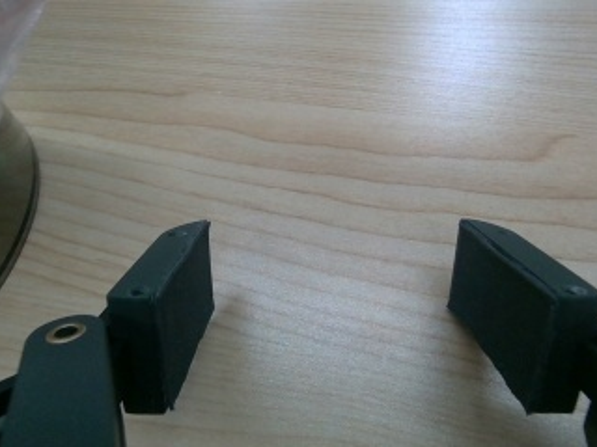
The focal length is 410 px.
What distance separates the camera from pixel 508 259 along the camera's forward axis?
73 millimetres

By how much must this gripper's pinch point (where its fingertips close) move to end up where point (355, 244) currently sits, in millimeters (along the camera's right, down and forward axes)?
(8, 0, 8)

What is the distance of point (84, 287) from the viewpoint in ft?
0.399

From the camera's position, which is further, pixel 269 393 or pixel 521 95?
pixel 521 95

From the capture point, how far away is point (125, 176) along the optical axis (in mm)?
142

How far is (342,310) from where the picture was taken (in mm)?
111

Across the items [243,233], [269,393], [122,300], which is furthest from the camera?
[243,233]

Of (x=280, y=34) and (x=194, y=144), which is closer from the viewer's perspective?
(x=194, y=144)

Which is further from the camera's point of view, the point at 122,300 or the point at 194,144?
the point at 194,144

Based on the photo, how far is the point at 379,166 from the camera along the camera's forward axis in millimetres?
134

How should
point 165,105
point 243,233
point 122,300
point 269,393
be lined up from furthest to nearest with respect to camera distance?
1. point 165,105
2. point 243,233
3. point 269,393
4. point 122,300

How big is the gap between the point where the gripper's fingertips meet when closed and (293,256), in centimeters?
1.4

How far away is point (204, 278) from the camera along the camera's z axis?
0.087 meters

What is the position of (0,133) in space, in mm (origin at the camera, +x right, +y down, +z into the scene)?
(-104, -32, 141)

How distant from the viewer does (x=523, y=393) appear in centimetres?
6.9

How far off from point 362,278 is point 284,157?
2.03 inches

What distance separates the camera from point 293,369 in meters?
0.104

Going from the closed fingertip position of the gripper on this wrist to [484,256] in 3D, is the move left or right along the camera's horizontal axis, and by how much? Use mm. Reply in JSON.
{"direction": "right", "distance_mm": 27}

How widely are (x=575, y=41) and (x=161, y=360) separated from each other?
0.185 m

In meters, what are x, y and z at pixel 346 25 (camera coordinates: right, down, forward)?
(0.021, -0.087, 0.176)

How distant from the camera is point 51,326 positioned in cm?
6.3

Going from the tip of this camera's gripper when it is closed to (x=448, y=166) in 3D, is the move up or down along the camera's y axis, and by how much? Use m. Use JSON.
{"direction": "up", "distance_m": 0.025}

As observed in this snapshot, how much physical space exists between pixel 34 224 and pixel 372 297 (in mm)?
113

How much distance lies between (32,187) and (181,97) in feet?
0.207

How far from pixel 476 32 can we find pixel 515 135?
57 mm

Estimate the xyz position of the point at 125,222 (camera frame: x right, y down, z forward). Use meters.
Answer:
(-0.056, 0.000, 0.132)
